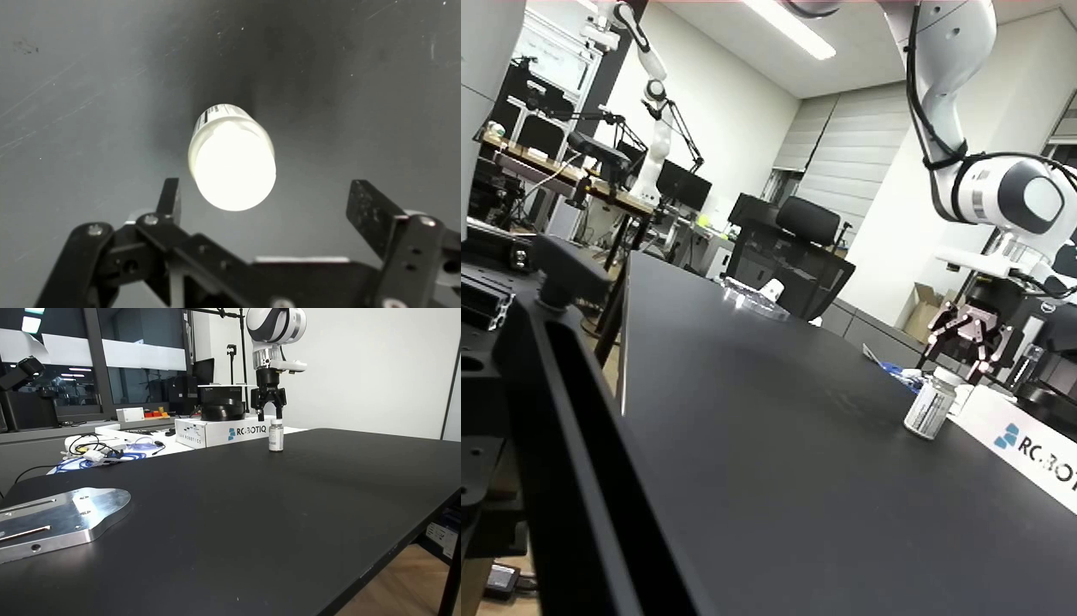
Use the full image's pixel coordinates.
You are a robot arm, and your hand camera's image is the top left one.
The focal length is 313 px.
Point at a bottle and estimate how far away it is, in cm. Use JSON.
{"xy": [234, 169], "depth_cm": 15.7}
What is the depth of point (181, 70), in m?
0.247
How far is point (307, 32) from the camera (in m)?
0.241
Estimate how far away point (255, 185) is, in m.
0.157
